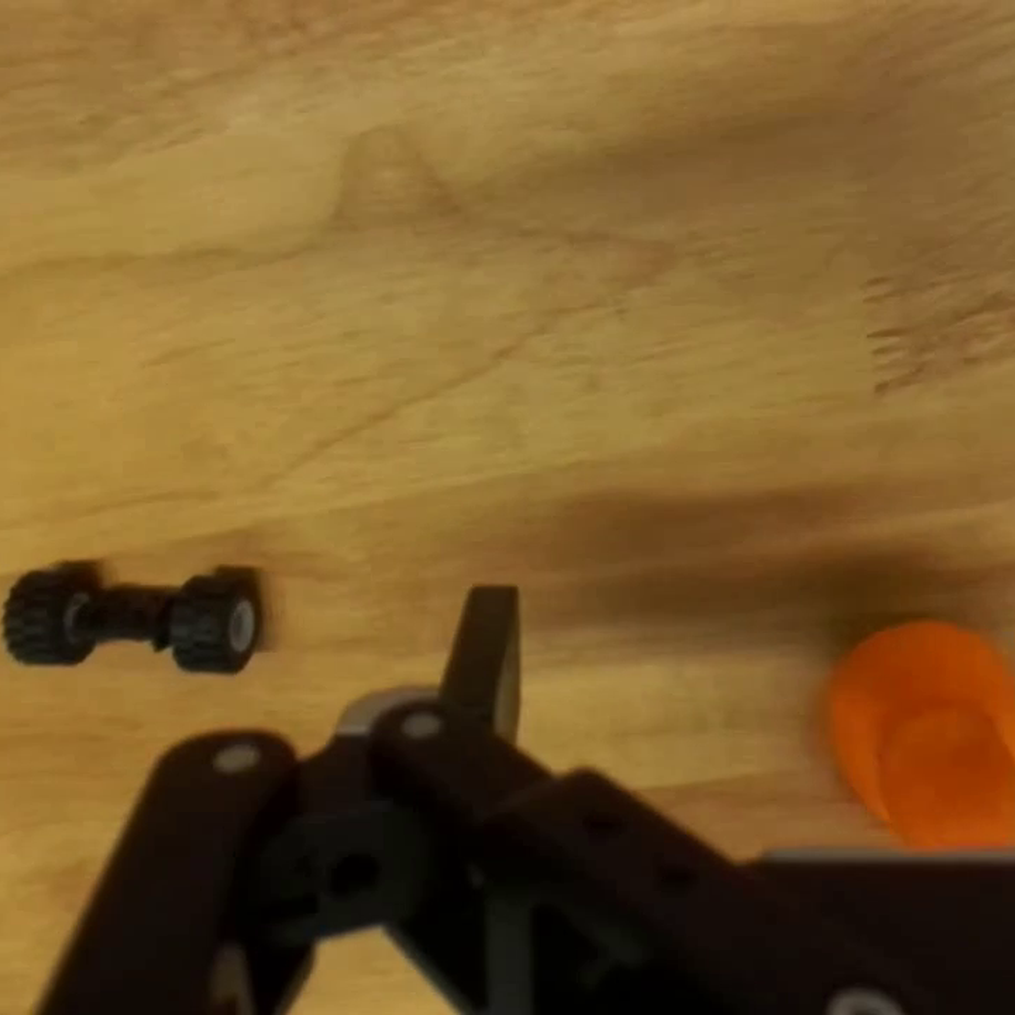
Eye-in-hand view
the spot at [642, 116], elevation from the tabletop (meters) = 0.00
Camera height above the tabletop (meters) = 0.20
